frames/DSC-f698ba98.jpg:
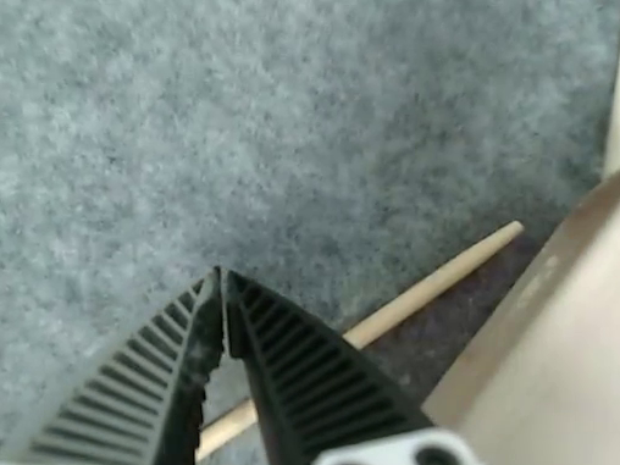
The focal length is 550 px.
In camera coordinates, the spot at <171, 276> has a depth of 13.6 cm.
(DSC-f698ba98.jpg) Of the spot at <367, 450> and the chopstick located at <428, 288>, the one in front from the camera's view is the spot at <367, 450>.
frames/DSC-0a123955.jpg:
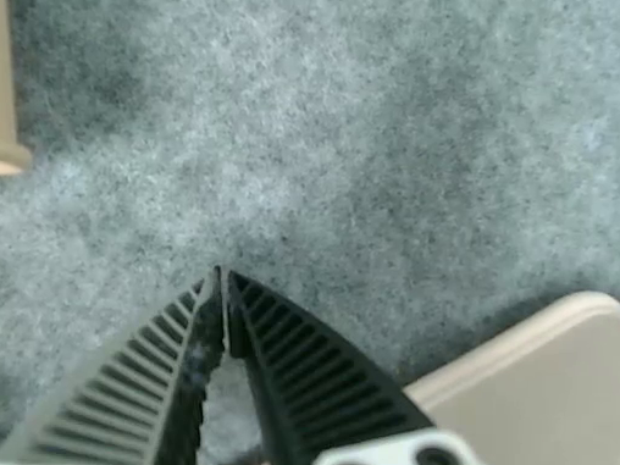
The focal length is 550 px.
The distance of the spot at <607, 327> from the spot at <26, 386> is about 14.3 cm.
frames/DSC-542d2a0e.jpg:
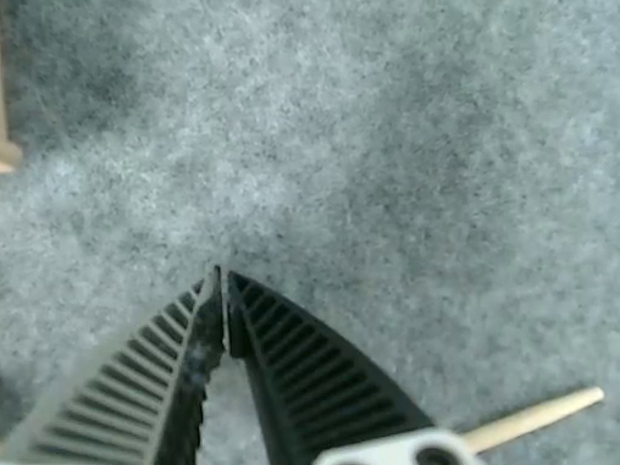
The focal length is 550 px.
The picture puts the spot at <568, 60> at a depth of 14.8 cm.
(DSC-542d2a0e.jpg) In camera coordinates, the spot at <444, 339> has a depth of 15.3 cm.
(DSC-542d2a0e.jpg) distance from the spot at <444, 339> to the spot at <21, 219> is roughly 11.1 cm
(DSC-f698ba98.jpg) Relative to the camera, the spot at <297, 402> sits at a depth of 8.9 cm.
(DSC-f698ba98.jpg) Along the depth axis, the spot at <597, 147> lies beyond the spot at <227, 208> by 2.3 cm.
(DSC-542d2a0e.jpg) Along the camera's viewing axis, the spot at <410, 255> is 14.5 cm out.
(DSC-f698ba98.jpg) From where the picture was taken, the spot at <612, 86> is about 15.9 cm away.
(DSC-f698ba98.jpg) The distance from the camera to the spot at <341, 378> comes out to 9.4 cm.
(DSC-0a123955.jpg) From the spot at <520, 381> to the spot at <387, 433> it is 7.4 cm.
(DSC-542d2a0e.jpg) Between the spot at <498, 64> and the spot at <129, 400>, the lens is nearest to the spot at <129, 400>.
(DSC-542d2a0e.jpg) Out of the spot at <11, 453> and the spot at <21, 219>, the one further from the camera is the spot at <21, 219>.
